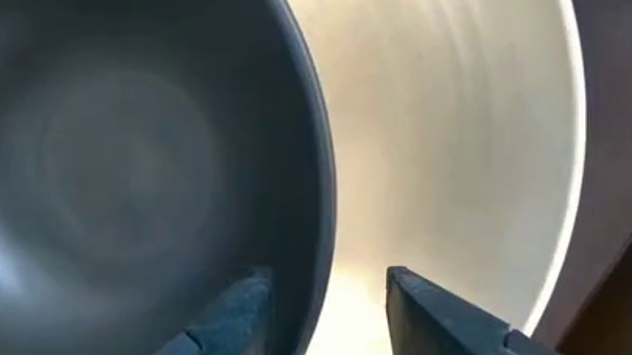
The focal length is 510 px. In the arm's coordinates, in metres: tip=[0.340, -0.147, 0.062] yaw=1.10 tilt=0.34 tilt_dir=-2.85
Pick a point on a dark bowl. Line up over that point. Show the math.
Dark bowl: at (56, 150)
Spot straight below the gripper: (365, 236)
Gap right in the picture ≈ -0.094 m
Gap up in the picture ≈ 0.028 m
Picture right, in the arm's axes = (cos(yaw), sin(yaw)) = (cos(1.10), sin(1.10)) = (0.454, 0.891)
Picture up, in the arm's axes = (-sin(yaw), cos(yaw)) = (-0.891, 0.454)
Move = gap right × picture right + gap up × picture up = -0.094 × (0.454, 0.891) + 0.028 × (-0.891, 0.454) = (-0.068, -0.071) m
New position = tip + move = (0.340, -0.147) + (-0.068, -0.071) = (0.272, -0.218) m
Length of the move = √((-0.068)² + (-0.071)²) = 0.098 m
Lined up before moving (within 0.02 m)? 0.098 ≥ 0.02, so no
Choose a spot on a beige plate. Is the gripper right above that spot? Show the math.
Beige plate: at (430, 2)
Spot straight below the gripper: (365, 236)
Gap right in the picture ≈ 0.018 m
Gap up in the picture ≈ 0.070 m
Picture right, in the arm's axes = (cos(yaw), sin(yaw)) = (cos(1.10), sin(1.10)) = (0.454, 0.891)
Picture up, in the arm's axes = (-sin(yaw), cos(yaw)) = (-0.891, 0.454)
Move = gap right × picture right + gap up × picture up = 0.018 × (0.454, 0.891) + 0.070 × (-0.891, 0.454) = (-0.054, 0.048) m
New position = tip + move = (0.340, -0.147) + (-0.054, 0.048) = (0.286, -0.099) m
Length of the move = √((-0.054)² + 0.048²) = 0.072 m
Lined up (within 0.02 m)? 0.072 ≥ 0.02, so no
